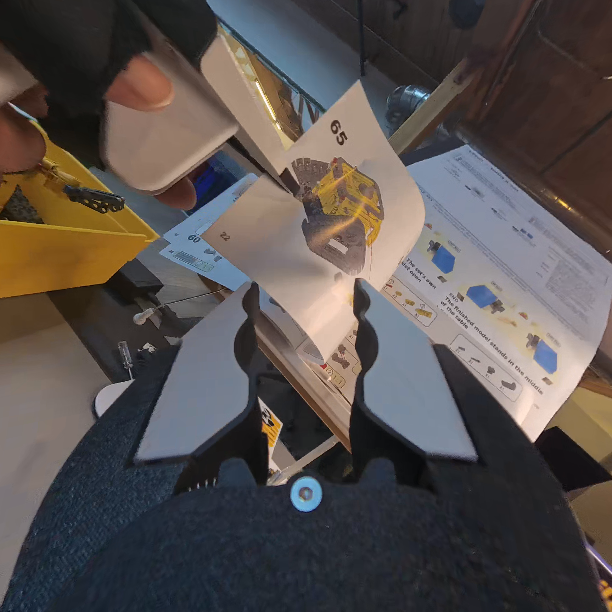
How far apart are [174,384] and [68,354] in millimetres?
284

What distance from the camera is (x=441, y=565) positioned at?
0.140 feet

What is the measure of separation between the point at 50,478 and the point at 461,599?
10.48 inches

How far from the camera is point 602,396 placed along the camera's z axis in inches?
130.17

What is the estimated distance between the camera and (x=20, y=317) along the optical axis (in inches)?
10.76

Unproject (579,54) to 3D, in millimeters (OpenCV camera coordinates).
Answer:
(2094, -1921, 2172)

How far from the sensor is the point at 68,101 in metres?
0.085

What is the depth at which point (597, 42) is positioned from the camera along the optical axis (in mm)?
2046

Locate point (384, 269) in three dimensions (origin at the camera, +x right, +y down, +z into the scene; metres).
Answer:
(0.051, -0.023, 0.183)

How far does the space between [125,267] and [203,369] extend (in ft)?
1.393

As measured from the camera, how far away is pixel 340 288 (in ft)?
0.540

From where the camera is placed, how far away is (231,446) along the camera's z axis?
6.7 cm

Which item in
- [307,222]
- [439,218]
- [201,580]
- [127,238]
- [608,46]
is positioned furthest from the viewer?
[608,46]

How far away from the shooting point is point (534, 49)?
2.362 metres

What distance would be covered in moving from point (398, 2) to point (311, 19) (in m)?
1.459

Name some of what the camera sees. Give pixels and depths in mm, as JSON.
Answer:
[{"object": "yellow bin", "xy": [43, 252], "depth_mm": 256}]

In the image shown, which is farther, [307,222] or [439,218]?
[439,218]

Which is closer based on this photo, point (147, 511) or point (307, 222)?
point (147, 511)
